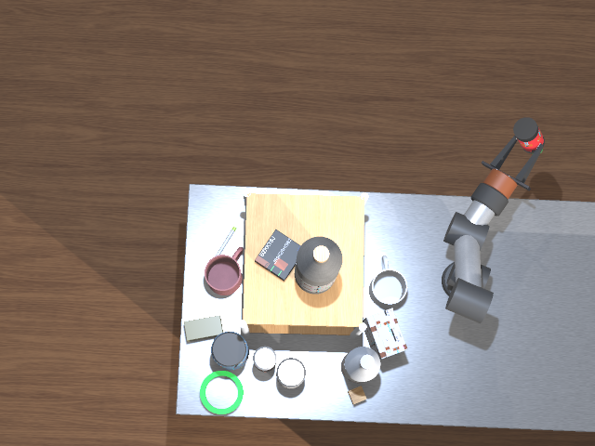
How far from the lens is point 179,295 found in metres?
3.495

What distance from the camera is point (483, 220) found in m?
2.504

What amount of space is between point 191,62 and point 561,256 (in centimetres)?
142.0

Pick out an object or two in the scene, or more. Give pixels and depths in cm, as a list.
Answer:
- can (290, 373): 256.2 cm

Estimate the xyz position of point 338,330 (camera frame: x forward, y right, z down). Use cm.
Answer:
(268.6, 9.6, 25.0)

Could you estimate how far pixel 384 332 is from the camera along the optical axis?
2545mm

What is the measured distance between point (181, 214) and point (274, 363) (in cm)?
108.0

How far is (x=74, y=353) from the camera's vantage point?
346.0 cm

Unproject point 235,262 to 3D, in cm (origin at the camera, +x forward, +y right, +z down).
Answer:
(262.4, -14.1, 9.0)

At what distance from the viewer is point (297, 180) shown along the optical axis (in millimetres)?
3559

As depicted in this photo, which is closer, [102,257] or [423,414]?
[423,414]

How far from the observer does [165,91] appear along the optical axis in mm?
3596

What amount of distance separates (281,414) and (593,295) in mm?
790

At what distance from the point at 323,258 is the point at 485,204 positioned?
530mm

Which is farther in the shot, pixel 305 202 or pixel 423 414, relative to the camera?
pixel 423 414

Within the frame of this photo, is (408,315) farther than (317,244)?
Yes

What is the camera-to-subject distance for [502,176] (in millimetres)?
2502

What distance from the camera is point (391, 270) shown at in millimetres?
2645
